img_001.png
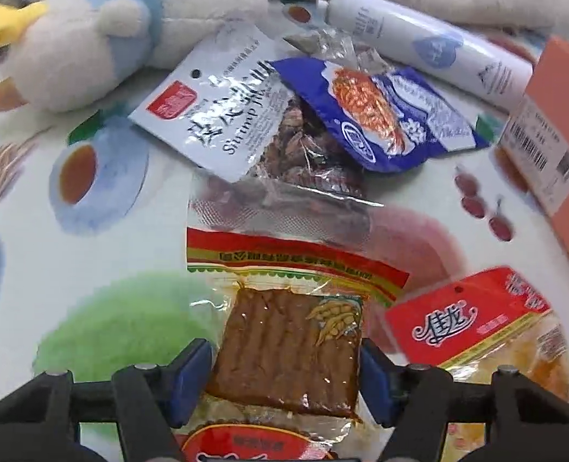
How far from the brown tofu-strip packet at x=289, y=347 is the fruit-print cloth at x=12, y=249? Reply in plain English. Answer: It's about 0.178 m.
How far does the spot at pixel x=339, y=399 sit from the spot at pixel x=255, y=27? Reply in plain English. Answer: About 0.275 m apart.
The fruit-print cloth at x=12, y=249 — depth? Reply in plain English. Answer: Close to 0.204 m.
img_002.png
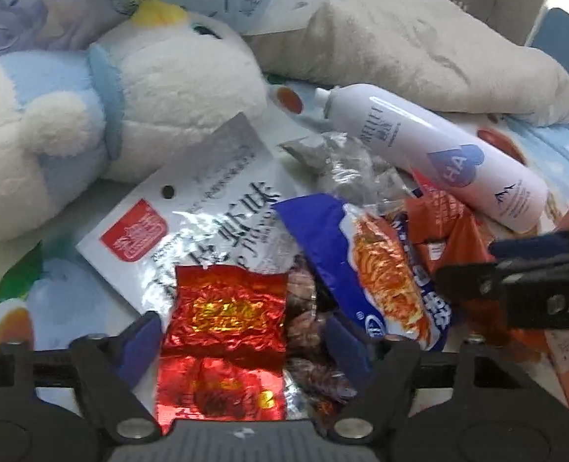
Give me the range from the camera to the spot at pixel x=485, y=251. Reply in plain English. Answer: It's about 0.189 m away.
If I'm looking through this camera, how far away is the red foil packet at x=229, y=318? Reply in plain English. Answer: Approximately 0.156 m.
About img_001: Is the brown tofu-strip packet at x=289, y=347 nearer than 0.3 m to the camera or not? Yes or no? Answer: Yes.
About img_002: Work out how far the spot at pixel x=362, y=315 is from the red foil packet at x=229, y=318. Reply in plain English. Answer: ~0.061 m
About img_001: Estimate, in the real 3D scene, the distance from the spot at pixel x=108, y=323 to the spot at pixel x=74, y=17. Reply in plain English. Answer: About 0.202 m, straight-line.
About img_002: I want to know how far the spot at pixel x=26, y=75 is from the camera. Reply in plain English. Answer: Depth: 0.131 m.
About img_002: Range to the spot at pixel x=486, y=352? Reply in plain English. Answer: It's roughly 0.087 m from the lens.
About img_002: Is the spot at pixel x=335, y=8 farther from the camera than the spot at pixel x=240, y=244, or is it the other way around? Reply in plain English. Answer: the spot at pixel x=335, y=8
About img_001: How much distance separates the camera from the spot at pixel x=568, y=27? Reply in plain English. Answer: It's about 0.529 m away.
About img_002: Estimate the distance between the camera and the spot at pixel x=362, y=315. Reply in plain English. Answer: Looks like 0.167 m.
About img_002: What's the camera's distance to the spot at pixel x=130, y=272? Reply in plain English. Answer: Looks like 0.171 m.
